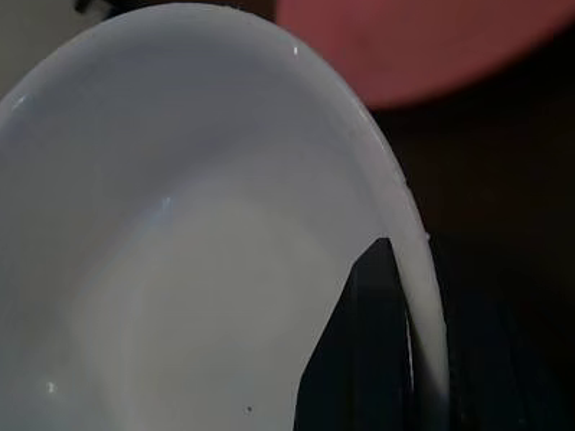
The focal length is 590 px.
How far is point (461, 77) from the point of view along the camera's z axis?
0.177 m

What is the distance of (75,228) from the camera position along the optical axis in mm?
165

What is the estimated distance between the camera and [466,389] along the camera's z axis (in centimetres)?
7.0

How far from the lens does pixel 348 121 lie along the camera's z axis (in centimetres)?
9.0

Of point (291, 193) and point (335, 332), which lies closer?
point (335, 332)

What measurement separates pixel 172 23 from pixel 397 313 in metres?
0.078

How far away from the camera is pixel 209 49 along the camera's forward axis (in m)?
0.121

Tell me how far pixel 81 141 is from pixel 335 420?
11.0 centimetres

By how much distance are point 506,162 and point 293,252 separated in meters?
0.086

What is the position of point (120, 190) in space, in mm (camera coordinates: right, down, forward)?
(-45, -7, 163)

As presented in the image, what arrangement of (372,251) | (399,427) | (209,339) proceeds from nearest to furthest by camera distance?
(399,427), (372,251), (209,339)

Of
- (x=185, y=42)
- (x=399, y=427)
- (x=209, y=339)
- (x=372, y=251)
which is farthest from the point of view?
(x=209, y=339)

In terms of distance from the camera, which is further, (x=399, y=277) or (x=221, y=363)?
(x=221, y=363)

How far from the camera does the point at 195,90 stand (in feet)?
0.445

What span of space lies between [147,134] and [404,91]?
0.092 m

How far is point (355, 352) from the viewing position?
0.073 metres

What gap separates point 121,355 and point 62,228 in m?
0.038

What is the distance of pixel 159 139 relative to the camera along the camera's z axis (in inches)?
5.98

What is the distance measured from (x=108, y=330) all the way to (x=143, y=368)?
0.015 meters

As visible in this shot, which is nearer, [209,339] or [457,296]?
[457,296]

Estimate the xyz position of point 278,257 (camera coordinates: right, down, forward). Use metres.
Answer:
(-0.002, 0.010, 0.141)

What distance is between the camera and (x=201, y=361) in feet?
0.506

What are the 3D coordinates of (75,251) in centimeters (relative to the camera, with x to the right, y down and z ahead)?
(-5.8, 0.9, 16.8)
